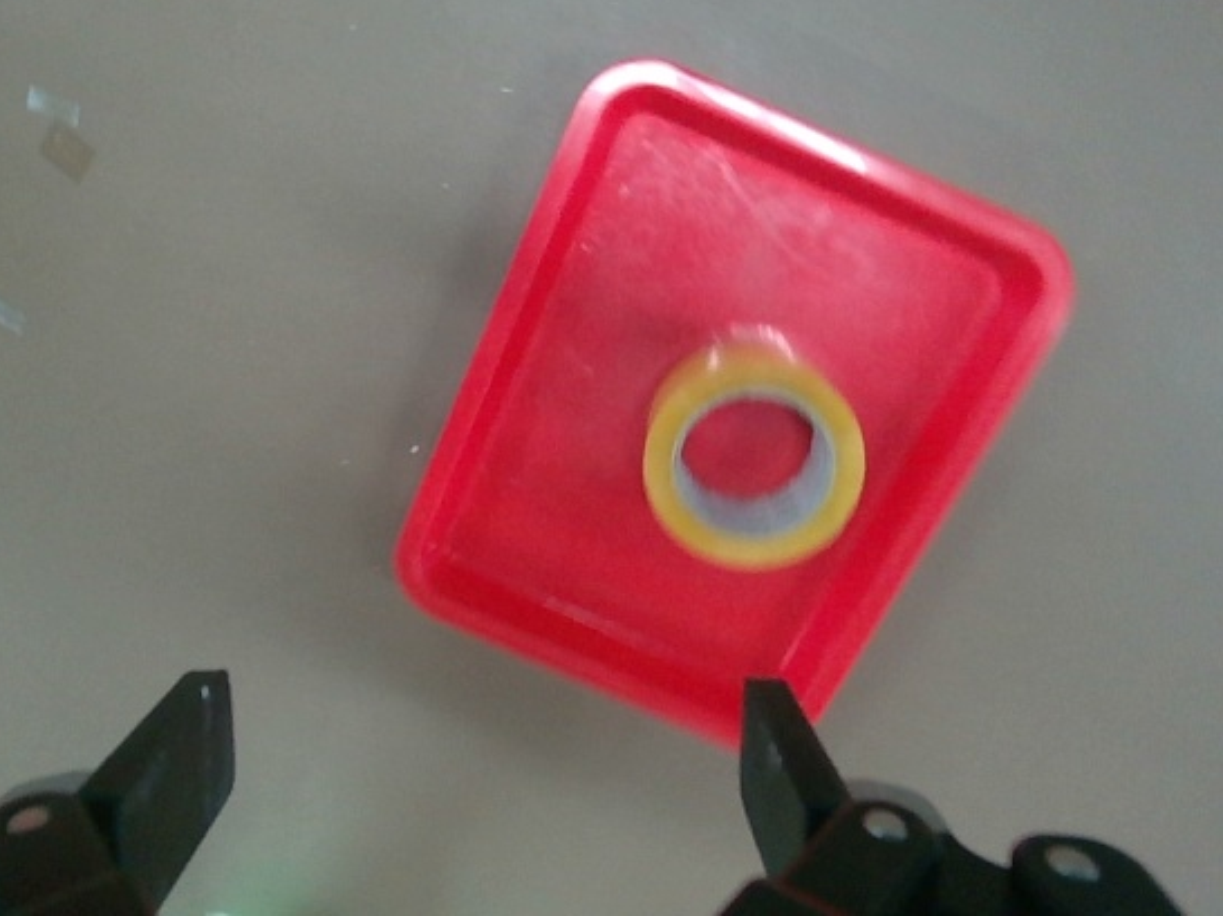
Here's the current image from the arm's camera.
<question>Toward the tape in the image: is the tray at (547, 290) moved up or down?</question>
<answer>down</answer>
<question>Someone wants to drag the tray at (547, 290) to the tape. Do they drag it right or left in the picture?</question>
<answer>right</answer>
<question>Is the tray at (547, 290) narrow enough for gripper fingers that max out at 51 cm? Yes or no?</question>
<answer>yes</answer>
